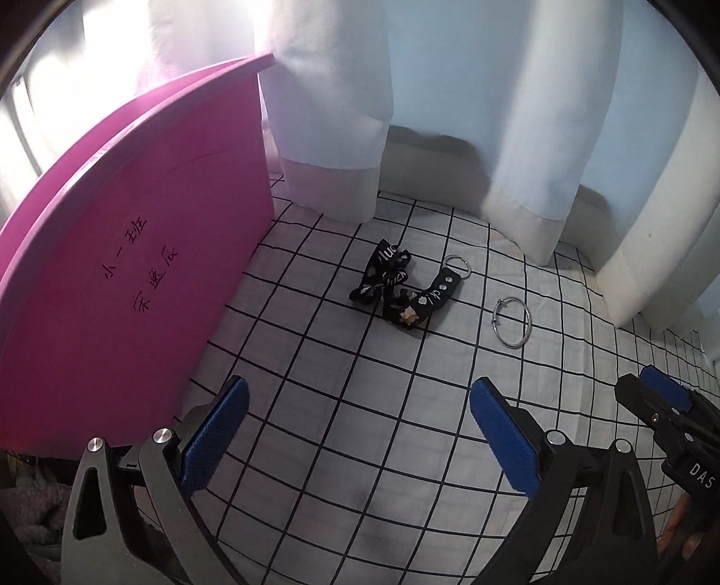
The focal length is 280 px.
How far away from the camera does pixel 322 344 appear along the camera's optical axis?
0.222m

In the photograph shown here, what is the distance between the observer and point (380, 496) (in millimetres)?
161

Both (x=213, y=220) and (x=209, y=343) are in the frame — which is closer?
(x=213, y=220)

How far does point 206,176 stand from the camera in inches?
6.07

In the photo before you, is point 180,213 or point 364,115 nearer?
point 180,213

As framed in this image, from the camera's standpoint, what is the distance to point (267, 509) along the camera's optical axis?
0.152 meters

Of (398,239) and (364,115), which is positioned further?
(398,239)

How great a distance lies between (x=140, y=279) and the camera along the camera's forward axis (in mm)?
121

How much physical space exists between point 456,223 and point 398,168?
9.3 cm

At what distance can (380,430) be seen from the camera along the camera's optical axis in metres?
0.187

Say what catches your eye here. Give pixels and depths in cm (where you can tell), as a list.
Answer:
- pink tub (135, 279): 11.7 cm
- checked cloth (360, 450): 17.9 cm
- black strap (400, 288)

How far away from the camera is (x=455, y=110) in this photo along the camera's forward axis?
22.0cm

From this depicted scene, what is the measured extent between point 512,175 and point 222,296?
11.36 inches

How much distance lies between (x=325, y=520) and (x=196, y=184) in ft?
0.809

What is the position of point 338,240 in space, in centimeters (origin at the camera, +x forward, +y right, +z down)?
(28.0, -2.3, -6.3)

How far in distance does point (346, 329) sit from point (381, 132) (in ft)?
0.588

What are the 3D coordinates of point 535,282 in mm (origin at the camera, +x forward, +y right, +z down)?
(253, 187, -20)

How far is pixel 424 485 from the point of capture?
0.164 metres
